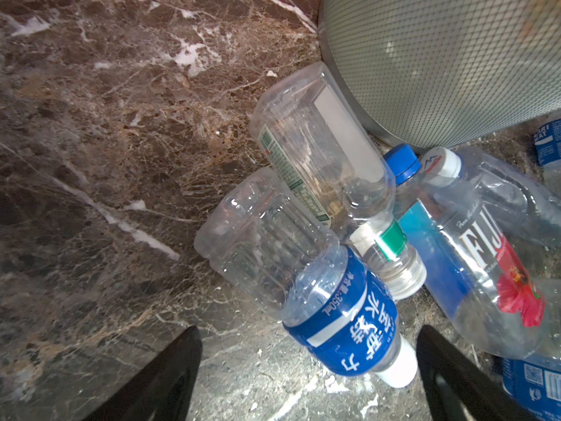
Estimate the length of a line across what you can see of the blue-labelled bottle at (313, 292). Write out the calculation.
Physical size ≈ 5.6 cm
Opposite edges: (282, 324), (354, 252)
Size in pixels = sqrt((354 - 282)^2 + (324 - 252)^2) = 102 px
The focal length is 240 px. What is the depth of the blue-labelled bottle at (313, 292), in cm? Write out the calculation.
Distance = focal length * physical size / size in pixels = 240 * 5.6 / 102 = 13.2 cm
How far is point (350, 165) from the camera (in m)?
0.154
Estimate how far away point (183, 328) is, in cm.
15.4
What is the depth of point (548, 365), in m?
0.203
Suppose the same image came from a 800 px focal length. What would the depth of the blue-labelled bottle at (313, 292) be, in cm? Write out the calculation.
Distance = focal length * physical size / size in pixels = 800 * 5.6 / 102 = 43.9 cm
